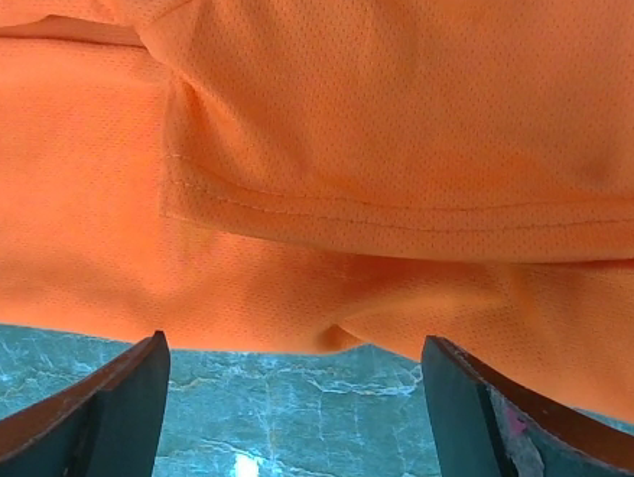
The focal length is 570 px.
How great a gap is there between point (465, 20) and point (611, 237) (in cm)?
6.3

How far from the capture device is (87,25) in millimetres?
161

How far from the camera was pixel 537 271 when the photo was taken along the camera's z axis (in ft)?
0.529

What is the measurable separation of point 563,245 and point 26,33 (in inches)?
6.34

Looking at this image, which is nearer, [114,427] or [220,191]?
[114,427]

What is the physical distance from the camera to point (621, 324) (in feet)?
0.525

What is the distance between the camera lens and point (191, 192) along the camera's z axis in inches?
5.41

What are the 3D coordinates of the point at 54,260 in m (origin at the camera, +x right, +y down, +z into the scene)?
(-0.096, 0.008, 0.202)

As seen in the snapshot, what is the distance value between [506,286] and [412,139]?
0.171 ft

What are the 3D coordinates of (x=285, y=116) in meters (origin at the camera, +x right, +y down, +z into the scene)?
(-0.008, -0.030, 0.143)

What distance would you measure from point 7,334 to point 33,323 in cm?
2.9

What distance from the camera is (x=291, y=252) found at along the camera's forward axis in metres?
0.178

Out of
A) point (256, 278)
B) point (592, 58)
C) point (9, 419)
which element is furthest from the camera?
point (256, 278)

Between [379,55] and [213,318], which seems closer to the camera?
[379,55]

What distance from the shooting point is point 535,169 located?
0.142m

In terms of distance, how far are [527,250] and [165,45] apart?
101mm

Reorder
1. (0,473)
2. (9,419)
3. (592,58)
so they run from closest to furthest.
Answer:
(0,473), (9,419), (592,58)

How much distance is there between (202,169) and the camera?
0.140 meters

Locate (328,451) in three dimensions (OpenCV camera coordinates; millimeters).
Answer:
(4, 79, 206)

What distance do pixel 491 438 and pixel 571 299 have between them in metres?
0.079

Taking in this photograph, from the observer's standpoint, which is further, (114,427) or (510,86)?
(510,86)

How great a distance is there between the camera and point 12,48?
16.8cm

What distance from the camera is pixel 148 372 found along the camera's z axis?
0.418 feet
